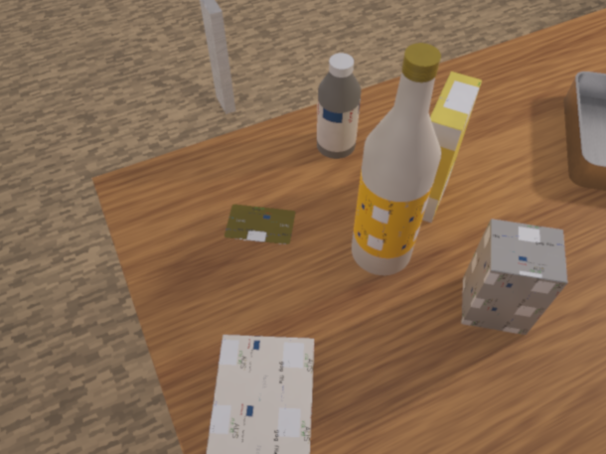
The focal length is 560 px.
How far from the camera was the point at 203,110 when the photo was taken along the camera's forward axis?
216.7 cm

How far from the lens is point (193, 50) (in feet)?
7.795

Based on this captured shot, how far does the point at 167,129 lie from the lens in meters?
2.110

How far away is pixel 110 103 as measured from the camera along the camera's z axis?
2.190m

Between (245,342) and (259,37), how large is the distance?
208.8cm

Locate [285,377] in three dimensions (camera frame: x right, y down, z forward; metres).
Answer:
(-0.017, 0.148, 0.548)

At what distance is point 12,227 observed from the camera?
1856 mm

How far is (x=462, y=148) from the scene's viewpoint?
2.634 ft

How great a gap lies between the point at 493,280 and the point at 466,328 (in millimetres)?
107

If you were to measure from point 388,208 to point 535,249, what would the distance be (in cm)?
15.3

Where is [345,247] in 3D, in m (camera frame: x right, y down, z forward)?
(0.054, 0.027, 0.707)

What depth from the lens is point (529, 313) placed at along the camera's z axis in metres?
0.597

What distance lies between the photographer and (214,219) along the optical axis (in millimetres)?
733

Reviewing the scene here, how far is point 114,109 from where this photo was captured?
217.1 centimetres

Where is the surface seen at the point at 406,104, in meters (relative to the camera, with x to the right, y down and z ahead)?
(0.091, -0.107, 0.486)
